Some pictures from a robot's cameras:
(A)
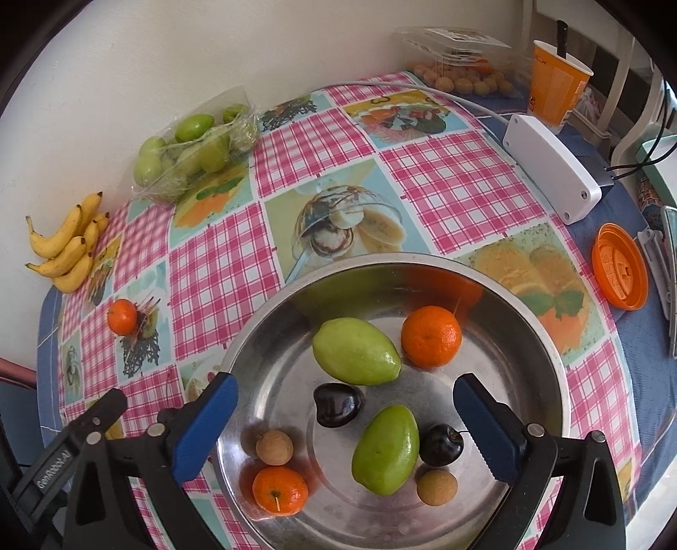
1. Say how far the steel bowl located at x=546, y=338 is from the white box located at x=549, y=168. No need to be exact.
0.16 m
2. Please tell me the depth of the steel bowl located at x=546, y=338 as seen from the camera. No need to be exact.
0.12 m
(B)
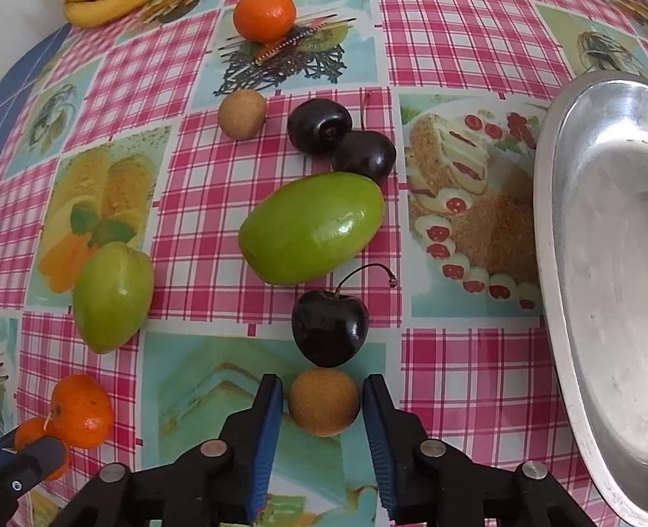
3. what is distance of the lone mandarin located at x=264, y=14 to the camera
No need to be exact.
0.17 m
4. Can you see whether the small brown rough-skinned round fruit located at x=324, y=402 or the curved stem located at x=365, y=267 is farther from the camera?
the curved stem
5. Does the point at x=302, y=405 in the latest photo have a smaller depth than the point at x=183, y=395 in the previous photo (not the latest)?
yes
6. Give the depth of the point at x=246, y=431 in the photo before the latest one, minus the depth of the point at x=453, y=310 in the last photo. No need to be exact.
0.03 m
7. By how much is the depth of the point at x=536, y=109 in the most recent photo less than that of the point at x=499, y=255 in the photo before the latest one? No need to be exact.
0.03 m
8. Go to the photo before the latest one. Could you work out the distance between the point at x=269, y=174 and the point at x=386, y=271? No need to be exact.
0.17 m
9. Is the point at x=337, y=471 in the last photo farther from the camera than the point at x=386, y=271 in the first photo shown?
no
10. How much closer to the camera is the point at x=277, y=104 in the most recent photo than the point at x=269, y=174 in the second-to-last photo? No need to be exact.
0.07 m
